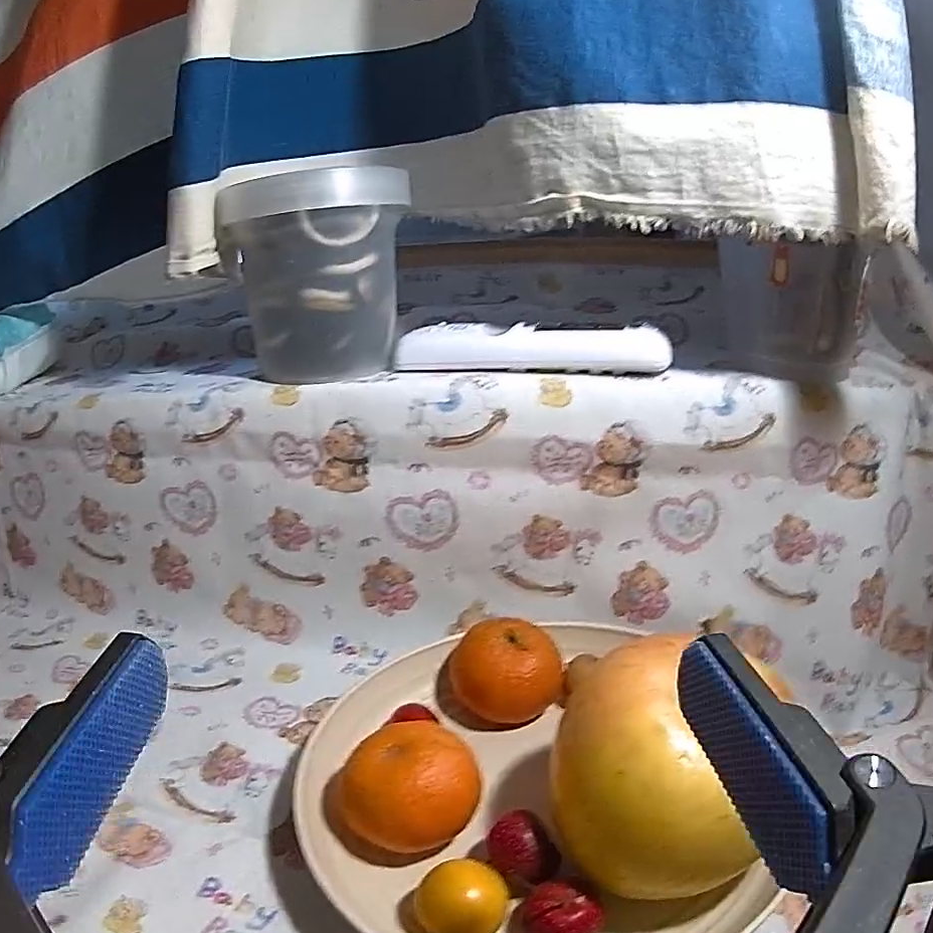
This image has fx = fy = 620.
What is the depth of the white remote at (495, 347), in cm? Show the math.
True span ≈ 13.9 cm
Edge pixels: (396, 346), (672, 349)
Apparent span = √((672 - 396)² + (349 - 346)²) = 276 px
Distance = focal length · true span / apparent span = 620 · 13.9 / 276 = 31.2 cm
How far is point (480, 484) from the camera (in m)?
0.299
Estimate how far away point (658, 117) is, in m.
0.212
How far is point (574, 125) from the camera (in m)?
0.230
